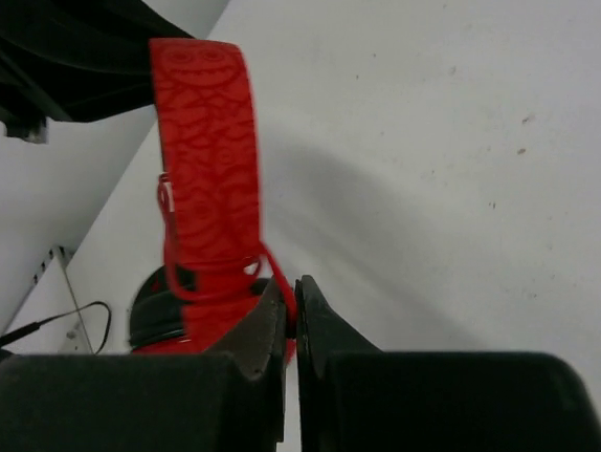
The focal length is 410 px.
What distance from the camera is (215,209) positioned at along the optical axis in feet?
0.47

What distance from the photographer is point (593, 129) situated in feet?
0.92

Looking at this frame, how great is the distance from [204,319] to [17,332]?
1.619 ft

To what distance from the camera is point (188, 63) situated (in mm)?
149

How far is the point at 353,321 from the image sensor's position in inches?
13.62

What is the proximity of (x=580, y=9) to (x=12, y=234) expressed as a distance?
0.88m

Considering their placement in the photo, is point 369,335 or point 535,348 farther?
point 369,335

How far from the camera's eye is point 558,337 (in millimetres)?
255

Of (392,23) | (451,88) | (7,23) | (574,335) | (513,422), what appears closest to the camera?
(513,422)

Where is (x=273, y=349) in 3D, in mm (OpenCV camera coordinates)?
(-5, 24, 81)

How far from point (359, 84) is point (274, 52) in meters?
0.17

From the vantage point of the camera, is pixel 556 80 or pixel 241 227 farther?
pixel 556 80

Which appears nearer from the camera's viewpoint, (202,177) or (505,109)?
(202,177)

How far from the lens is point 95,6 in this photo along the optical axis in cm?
17.1

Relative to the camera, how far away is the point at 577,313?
0.832ft

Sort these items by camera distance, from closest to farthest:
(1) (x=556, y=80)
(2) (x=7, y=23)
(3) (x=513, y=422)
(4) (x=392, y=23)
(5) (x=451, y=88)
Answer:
(3) (x=513, y=422) → (2) (x=7, y=23) → (1) (x=556, y=80) → (5) (x=451, y=88) → (4) (x=392, y=23)

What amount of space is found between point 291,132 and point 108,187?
0.50 m

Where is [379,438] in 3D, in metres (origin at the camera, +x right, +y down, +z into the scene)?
(0.006, 0.015, 0.030)

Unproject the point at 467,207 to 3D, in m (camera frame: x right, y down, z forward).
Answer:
(0.130, -0.015, 0.318)

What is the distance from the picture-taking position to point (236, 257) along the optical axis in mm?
148

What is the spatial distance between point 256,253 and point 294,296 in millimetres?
38

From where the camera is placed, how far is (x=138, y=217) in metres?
0.62

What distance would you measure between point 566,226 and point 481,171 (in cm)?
7.4
